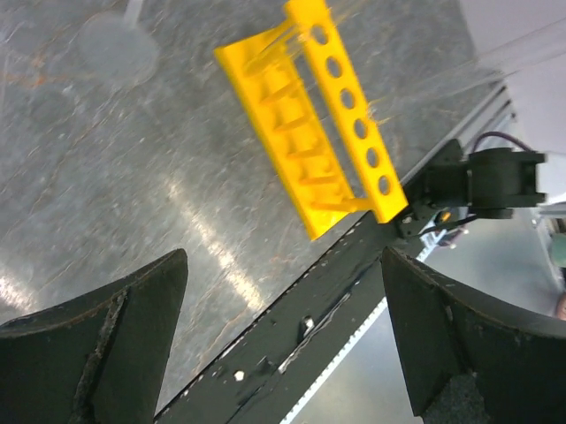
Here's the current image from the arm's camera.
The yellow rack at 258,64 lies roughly 26.4 centimeters from the fingertips.
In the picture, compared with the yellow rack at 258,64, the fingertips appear lower.
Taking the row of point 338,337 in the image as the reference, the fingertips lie above it.
